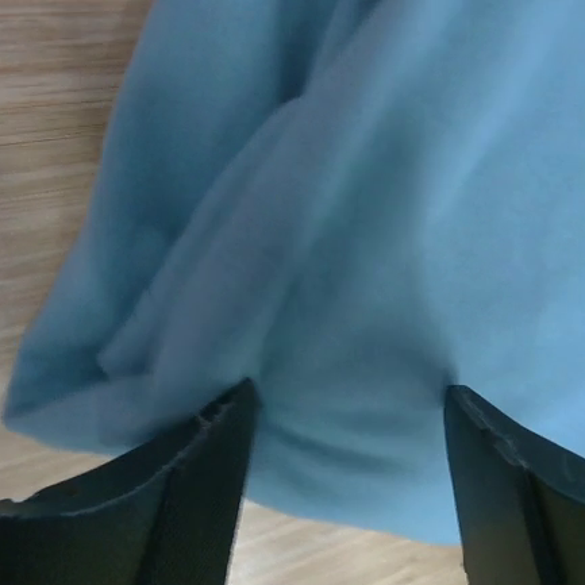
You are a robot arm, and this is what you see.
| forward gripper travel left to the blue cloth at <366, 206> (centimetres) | 3.1 |
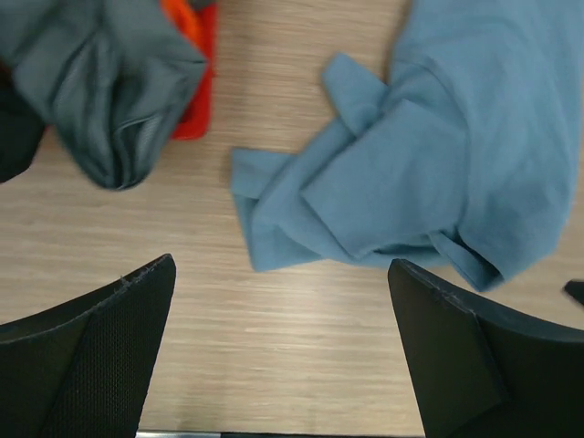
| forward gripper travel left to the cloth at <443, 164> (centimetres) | 18.1 |
